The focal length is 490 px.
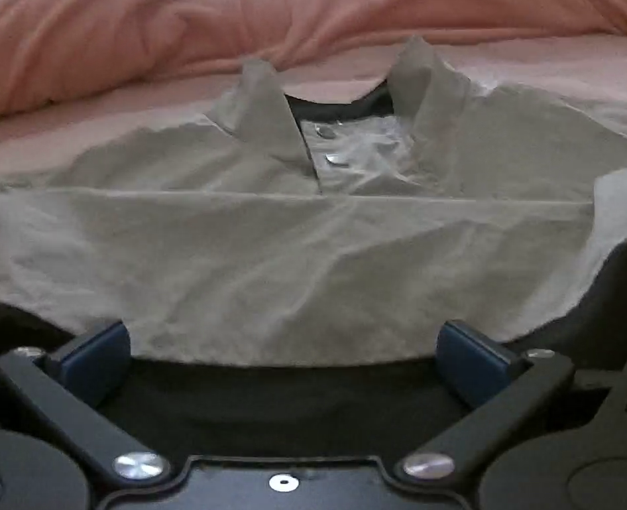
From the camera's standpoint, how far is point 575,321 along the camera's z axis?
0.481 ft

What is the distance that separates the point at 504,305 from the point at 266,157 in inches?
6.21

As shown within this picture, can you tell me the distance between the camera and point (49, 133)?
400mm

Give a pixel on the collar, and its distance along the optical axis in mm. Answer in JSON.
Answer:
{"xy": [275, 110], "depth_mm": 289}

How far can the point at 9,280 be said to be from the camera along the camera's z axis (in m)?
0.16

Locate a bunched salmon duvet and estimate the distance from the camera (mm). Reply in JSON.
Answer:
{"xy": [275, 10], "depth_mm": 526}

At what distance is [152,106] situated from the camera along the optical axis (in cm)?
44.0

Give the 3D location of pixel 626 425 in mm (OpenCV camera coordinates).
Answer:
(51, 29, 66)

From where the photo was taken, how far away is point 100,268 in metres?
0.18

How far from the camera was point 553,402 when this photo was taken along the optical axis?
0.09 meters

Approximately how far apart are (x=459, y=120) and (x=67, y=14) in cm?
42.0

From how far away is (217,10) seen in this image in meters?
0.50

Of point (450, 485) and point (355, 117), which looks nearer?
point (450, 485)

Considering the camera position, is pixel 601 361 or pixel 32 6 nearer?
pixel 601 361

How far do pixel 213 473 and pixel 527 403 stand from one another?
55mm

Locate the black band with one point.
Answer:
(275, 408)

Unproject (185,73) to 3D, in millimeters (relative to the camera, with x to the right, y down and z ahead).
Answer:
(-137, -195, 504)

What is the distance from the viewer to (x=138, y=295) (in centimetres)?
17.2

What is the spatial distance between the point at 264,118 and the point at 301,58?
0.27 m
